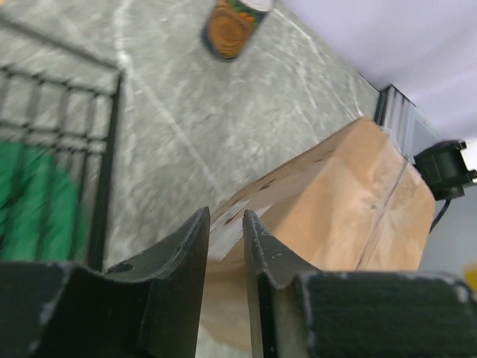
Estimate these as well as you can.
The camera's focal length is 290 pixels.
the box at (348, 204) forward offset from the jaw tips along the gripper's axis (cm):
2.6
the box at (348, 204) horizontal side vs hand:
right
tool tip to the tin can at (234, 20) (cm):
34.9
